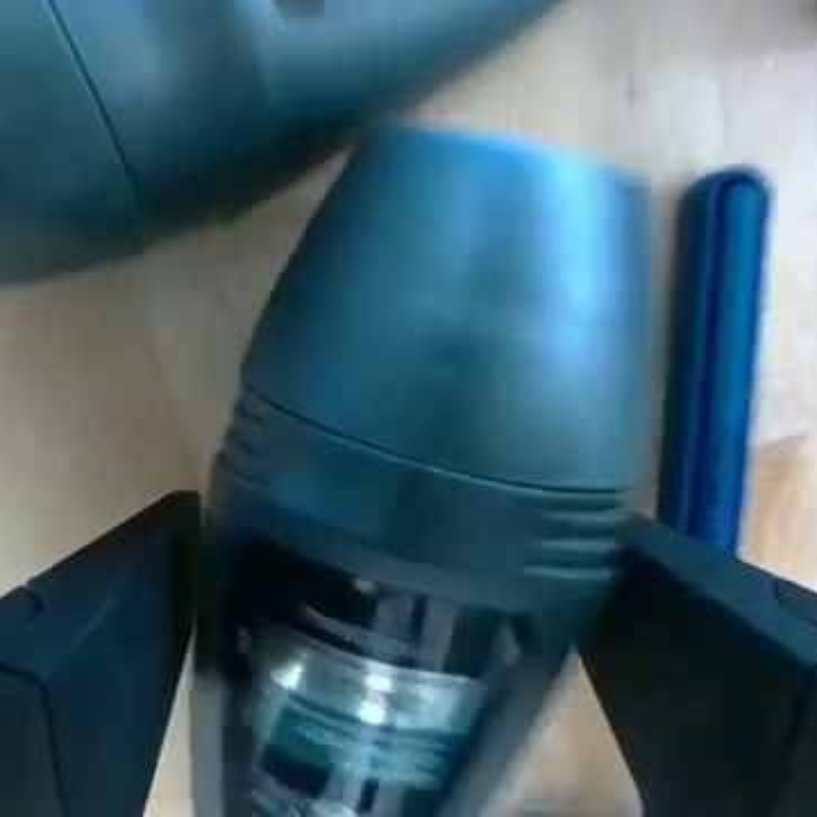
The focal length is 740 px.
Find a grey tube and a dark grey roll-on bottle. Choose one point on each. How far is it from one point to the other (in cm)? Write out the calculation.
Grey tube: pixel (53, 114), depth ≈ 7.3 cm
Dark grey roll-on bottle: pixel (439, 389), depth ≈ 7.3 cm
Difference across the image ≈ 4.7 cm
Depth difference = 7.3 − 7.3 = 0.0 cm
Distance = √(difference across the image² + depth difference²) = √(4.7² + 0.0²) = 4.7 cm
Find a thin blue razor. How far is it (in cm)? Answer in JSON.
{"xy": [725, 352], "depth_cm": 10.1}
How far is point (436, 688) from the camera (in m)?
0.076
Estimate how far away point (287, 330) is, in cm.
8.1
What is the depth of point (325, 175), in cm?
10.7
